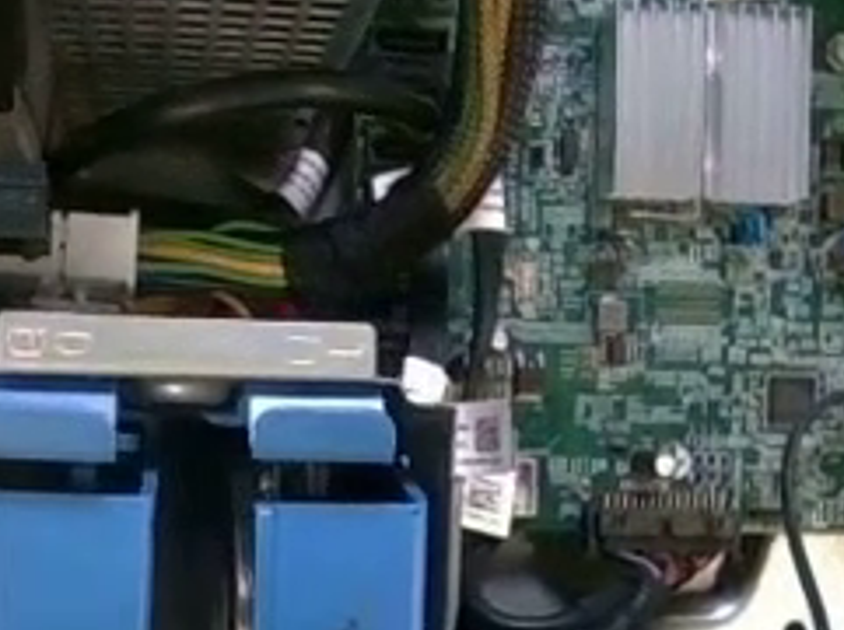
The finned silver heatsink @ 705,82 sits 30 centimetres from the camera.
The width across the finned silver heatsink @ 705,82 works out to 5 centimetres.
